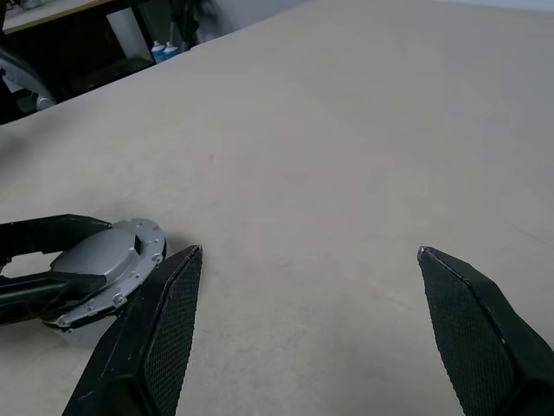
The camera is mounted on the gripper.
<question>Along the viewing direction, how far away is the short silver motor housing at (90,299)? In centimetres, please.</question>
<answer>19.4 cm</answer>
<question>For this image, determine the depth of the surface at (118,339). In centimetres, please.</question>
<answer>6.5 cm</answer>
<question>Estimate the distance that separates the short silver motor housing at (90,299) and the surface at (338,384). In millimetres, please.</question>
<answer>144 mm</answer>
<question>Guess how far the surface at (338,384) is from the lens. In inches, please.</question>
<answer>6.5 in</answer>
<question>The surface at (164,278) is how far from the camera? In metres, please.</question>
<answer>0.081 m</answer>
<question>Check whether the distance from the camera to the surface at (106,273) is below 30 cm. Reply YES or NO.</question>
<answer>YES</answer>
